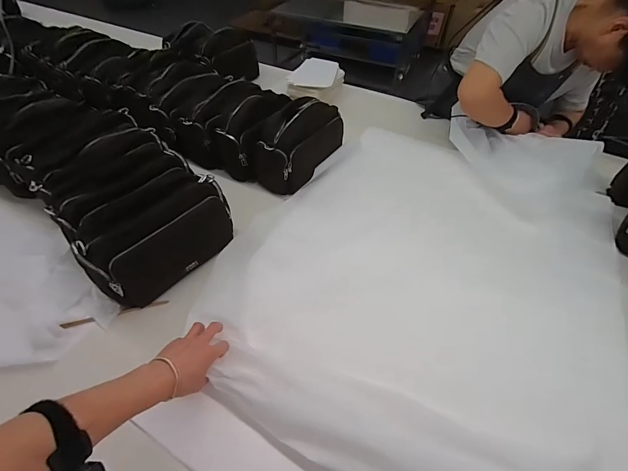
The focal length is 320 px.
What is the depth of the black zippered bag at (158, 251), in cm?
61.7
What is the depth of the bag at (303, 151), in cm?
82.9
